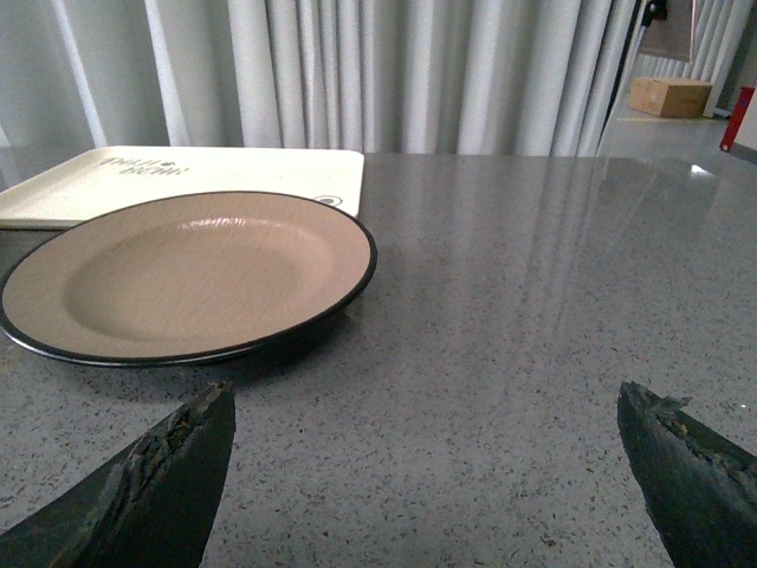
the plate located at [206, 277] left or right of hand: Left.
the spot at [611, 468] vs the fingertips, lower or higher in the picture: Lower.
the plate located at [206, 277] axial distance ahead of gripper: 21.6cm.
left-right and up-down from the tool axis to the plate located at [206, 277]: Left by 13.1cm, then down by 8.9cm.
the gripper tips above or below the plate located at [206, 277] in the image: Below.
